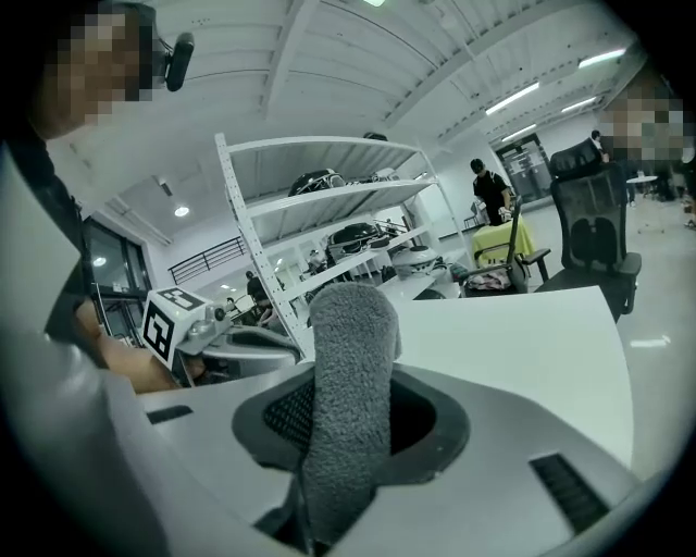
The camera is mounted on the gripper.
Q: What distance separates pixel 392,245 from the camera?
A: 103 centimetres
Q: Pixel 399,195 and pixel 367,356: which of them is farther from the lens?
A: pixel 399,195
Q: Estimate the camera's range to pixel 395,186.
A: 117 centimetres
